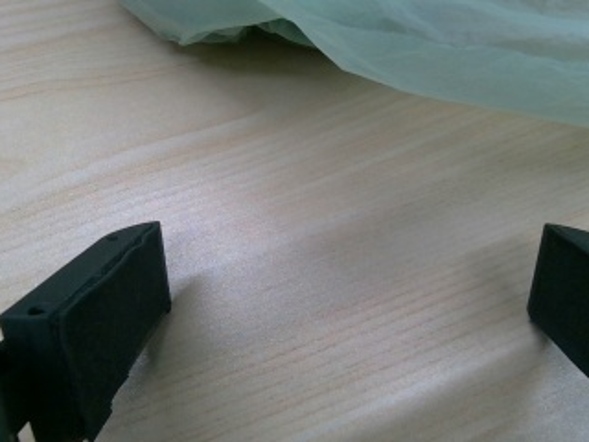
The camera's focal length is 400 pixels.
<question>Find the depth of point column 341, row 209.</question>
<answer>Roughly 4.5 in</answer>
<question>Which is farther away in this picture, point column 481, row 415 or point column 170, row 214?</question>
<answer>Point column 170, row 214</answer>
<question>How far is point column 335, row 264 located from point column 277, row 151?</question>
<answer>Roughly 1.6 in</answer>
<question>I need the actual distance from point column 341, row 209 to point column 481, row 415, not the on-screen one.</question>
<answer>Roughly 2.4 in</answer>
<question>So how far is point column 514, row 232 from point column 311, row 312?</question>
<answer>Roughly 2.4 in</answer>
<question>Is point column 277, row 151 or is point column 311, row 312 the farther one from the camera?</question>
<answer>Point column 277, row 151</answer>
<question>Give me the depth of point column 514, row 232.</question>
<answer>Roughly 4.2 in</answer>
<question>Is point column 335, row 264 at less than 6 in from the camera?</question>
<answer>Yes</answer>
